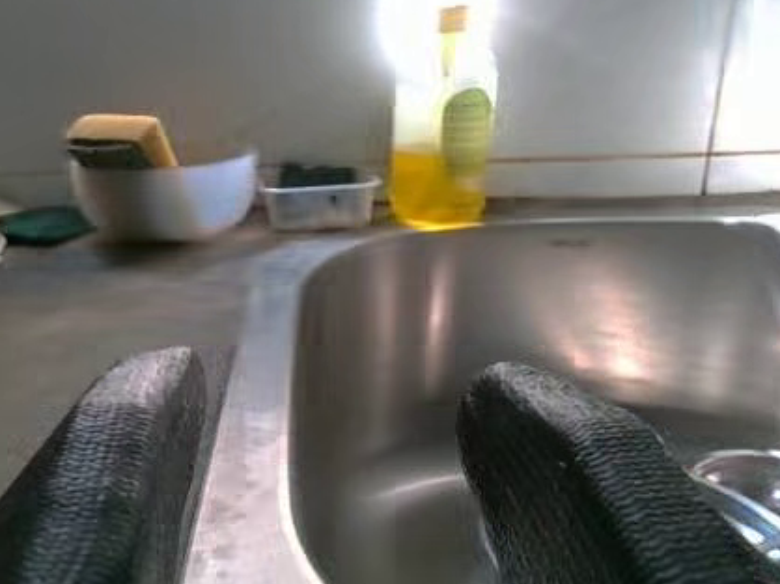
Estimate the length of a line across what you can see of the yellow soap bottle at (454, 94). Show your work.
Physical span ~ 6.7 cm
Endpoints: (396, 89), (492, 98)
Span in pixels = sqrt((492 - 396)**2 + (98 - 89)**2) = 96 px
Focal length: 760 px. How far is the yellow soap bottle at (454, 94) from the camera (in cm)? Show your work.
Depth = focal length * physical span / span in pixels = 760 * 6.7 / 96 = 53.0 cm
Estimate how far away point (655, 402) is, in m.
0.573
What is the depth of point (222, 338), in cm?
36.0
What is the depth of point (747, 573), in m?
0.058
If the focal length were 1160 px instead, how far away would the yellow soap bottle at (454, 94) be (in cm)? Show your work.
Depth = focal length * physical span / span in pixels = 1160 * 6.7 / 96 = 81.0 cm
